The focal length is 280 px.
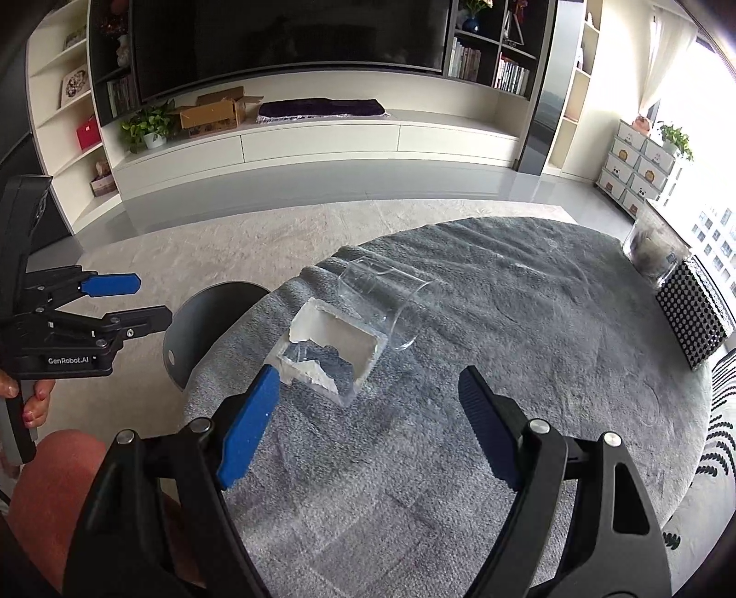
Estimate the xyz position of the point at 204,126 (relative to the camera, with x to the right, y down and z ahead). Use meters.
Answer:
(-0.897, -0.937, 1.167)

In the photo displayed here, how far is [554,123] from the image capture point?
1.380 meters

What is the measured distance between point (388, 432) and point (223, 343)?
171mm

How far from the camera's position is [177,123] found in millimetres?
1136

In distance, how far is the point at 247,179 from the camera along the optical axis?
1.312 m

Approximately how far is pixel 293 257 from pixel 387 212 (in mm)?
446

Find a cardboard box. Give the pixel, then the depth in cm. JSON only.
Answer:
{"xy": [214, 113], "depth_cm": 109.1}

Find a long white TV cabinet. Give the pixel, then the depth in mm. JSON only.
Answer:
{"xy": [322, 138], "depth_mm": 1366}

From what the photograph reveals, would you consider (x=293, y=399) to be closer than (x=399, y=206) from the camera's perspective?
Yes

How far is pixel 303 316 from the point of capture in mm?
232

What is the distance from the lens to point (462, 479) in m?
0.177

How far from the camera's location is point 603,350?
259 millimetres

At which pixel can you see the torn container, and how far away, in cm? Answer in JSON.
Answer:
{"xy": [329, 357], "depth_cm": 22.1}

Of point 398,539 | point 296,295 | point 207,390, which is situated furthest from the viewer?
point 296,295

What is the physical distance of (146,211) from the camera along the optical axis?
1.132 meters

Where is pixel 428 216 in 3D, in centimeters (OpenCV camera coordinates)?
(25.4, -33.5, 113.9)

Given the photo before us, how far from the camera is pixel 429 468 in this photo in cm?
18.4

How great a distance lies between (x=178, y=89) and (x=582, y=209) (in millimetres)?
2578

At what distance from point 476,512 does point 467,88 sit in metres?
2.207

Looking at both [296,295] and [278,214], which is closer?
[296,295]
